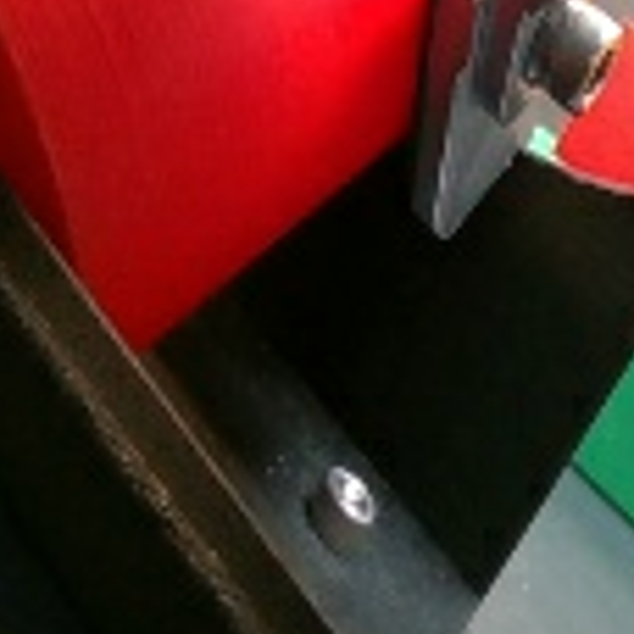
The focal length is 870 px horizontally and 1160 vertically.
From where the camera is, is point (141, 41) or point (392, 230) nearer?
point (141, 41)

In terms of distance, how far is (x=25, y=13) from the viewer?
0.082 metres

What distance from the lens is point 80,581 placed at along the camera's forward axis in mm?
94

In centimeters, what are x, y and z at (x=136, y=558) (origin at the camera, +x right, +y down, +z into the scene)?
(-1.6, 1.6, 7.7)

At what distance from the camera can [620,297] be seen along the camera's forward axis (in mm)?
146

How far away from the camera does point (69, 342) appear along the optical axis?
74 millimetres

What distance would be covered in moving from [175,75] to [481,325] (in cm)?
8.2

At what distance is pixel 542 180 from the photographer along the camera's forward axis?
5.90 inches

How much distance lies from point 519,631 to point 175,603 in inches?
4.76

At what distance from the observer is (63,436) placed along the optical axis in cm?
7.8

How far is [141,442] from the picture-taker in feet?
0.233

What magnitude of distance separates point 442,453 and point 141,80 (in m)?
0.091

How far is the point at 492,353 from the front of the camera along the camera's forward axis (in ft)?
0.510

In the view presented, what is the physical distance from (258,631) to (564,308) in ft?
0.319

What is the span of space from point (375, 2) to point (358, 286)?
0.210ft

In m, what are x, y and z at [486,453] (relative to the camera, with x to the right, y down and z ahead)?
(0.030, 0.018, 0.157)

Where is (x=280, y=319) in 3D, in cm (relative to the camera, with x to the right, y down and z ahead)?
(-0.7, 0.0, 17.3)

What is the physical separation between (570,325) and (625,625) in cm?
9.1

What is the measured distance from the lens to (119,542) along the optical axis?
0.078 metres

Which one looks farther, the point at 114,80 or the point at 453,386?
the point at 453,386
